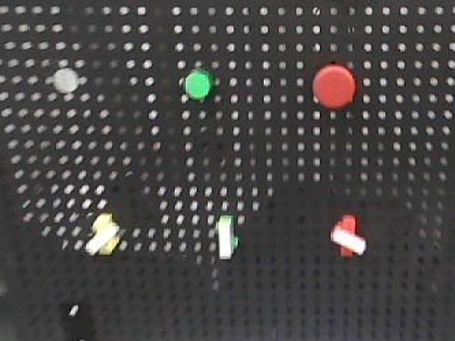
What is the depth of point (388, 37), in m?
0.630
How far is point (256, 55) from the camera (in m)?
0.636
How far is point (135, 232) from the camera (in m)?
0.721
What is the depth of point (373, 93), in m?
0.651
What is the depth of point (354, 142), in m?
0.672
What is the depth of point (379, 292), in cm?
75.2
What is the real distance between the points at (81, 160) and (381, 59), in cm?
32.3
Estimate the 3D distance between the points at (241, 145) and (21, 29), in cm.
23.0
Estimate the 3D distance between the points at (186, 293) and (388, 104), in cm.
30.6
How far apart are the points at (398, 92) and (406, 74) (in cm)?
1.9
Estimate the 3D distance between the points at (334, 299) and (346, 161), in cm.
16.3
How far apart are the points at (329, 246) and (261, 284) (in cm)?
8.9
